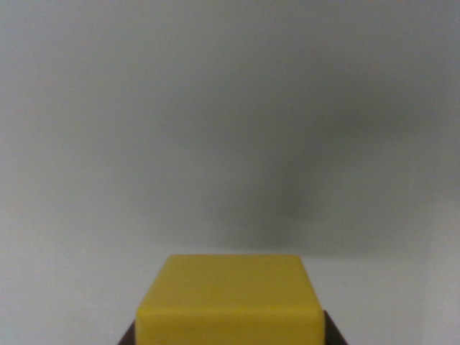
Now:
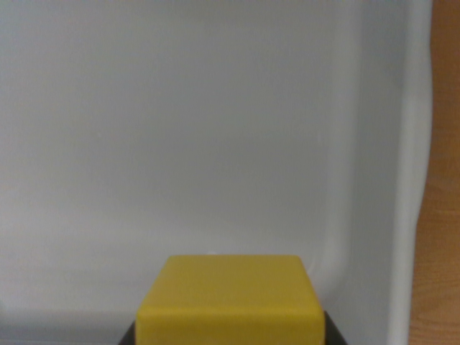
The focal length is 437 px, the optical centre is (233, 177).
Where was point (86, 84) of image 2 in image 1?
out of view
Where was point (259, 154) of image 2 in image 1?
[264, 218]
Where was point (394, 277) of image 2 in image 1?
out of view
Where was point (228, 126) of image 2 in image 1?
[193, 152]
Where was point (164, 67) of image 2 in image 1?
[40, 11]
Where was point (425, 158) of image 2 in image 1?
out of view
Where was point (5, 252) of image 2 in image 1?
out of view
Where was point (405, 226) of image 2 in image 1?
out of view
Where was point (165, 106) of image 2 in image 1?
[45, 105]
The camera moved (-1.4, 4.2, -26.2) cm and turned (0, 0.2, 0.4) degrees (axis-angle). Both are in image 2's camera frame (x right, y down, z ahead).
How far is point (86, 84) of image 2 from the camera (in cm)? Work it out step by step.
Match in image 1: out of view, so can't triangulate
Estimated depth ~ 46.0 cm
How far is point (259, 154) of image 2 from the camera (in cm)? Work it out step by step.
Match in image 1: (264, 218)
Lens distortion: small
With the camera's turn undone = (264, 218) rotated by (0, -0.2, -0.4) degrees = (263, 218)
Shift in y = 218 - 154 = 64 px
Pixels from centre = 218 - 177 = 41 px
Depth = (focal length * move down - pixels from centre * move ahead) / shift = (437 * 4.2 - 41 * (-26.2)) / 64 = (1835.4 - (-1074.2)) / 64 = 2909.6 / 64 = 45.5 cm
